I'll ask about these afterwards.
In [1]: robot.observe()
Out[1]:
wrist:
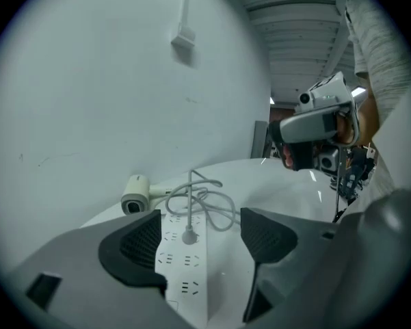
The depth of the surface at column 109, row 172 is 232 millimetres.
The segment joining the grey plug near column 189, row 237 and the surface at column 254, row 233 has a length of 150 millimetres.
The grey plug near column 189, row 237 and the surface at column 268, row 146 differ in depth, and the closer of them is the grey plug near column 189, row 237.
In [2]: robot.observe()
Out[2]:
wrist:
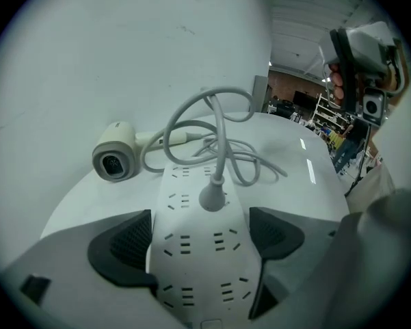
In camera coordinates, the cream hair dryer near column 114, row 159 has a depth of 122 millimetres.
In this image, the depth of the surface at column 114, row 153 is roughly 114 millimetres.
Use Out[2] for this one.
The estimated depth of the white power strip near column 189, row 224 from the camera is 74 millimetres.
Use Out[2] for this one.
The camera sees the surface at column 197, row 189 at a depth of 99 millimetres.
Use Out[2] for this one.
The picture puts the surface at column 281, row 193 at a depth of 147 millimetres.
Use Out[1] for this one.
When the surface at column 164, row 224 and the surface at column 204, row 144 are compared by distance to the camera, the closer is the surface at column 164, row 224.
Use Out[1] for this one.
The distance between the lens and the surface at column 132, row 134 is 259 millimetres.
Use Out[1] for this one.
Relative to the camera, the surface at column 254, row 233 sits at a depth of 72 millimetres.
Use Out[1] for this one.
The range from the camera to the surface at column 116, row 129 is 220 millimetres.
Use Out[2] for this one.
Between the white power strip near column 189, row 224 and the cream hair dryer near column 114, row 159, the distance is 142 millimetres.
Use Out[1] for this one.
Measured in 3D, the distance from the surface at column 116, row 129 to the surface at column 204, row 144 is 372 millimetres.
